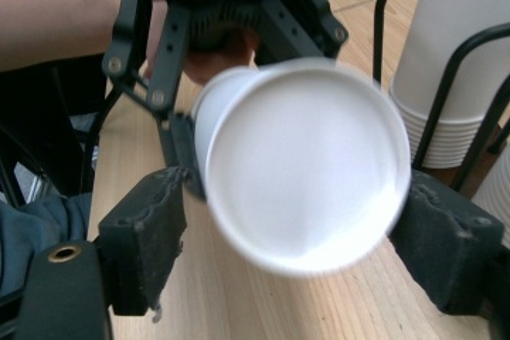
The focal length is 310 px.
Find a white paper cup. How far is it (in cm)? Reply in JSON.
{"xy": [302, 146], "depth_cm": 9.4}
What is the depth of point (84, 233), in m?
0.296
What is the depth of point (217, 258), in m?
0.241
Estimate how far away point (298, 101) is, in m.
0.090
